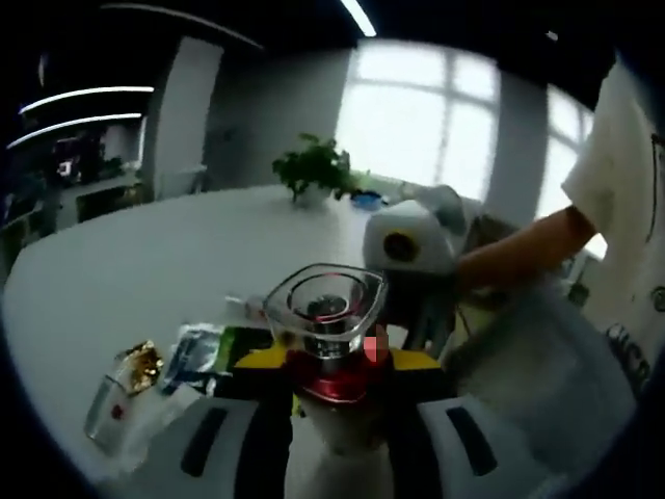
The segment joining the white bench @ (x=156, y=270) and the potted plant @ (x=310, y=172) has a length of 0.725 meters.
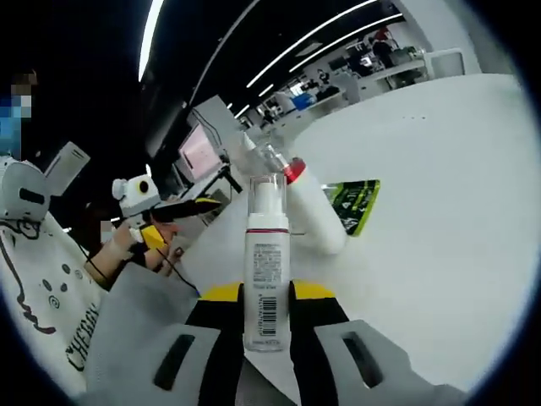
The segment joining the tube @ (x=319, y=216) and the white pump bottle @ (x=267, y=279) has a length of 0.113 meters.
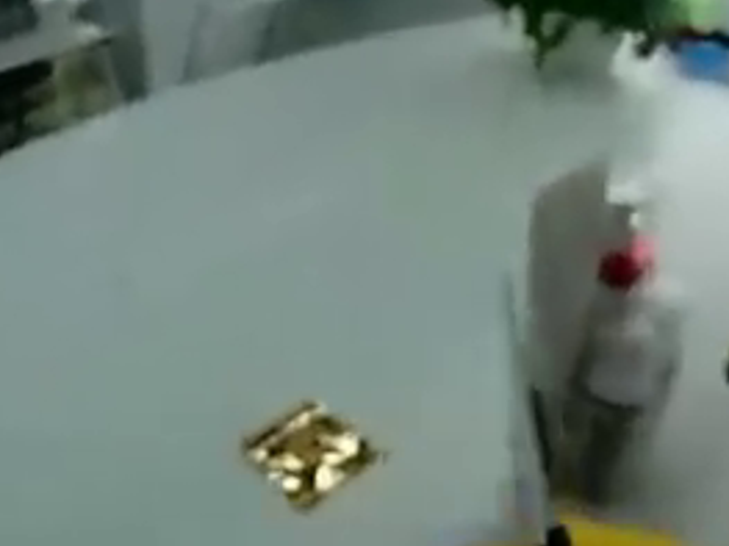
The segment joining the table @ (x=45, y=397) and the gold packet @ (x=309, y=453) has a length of 0.227 meters.
